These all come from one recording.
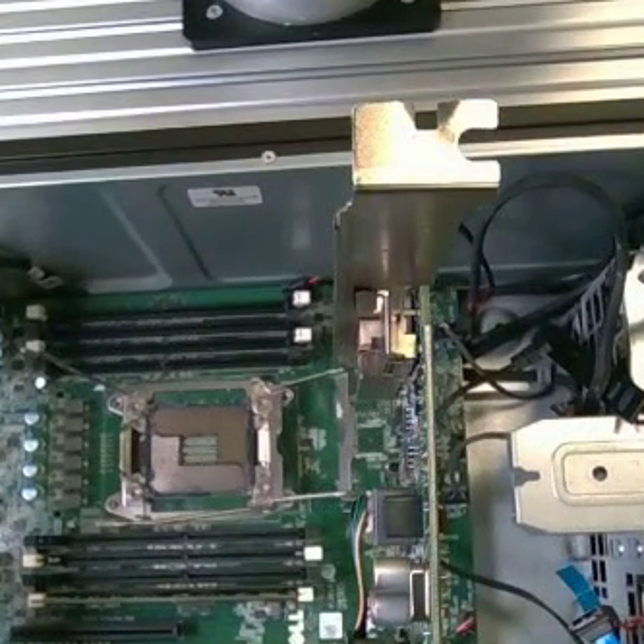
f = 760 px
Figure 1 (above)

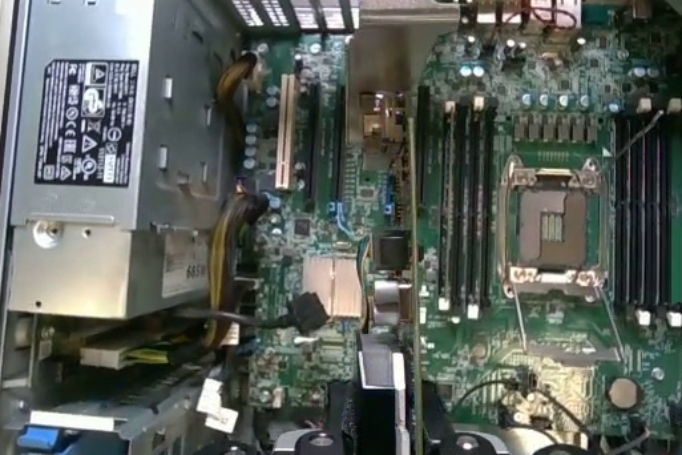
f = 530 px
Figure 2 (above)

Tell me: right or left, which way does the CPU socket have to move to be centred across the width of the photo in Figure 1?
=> Right.
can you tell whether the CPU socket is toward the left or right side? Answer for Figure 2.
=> Right.
